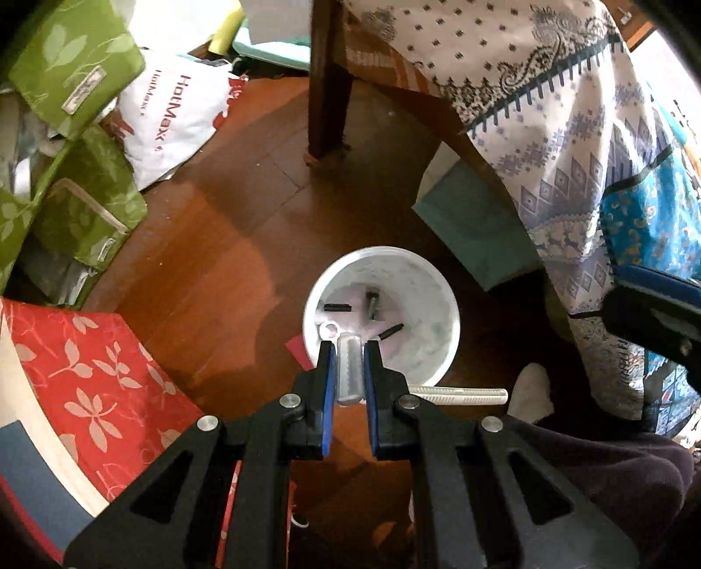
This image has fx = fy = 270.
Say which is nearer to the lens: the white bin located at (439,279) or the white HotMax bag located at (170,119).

The white bin

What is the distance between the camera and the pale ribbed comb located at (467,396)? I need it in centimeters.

11.9 centimetres

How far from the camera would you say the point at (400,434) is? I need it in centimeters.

6.3 centimetres

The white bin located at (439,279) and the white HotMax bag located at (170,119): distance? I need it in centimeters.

54.3 centimetres

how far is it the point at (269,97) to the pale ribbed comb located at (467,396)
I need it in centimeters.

68.5 centimetres

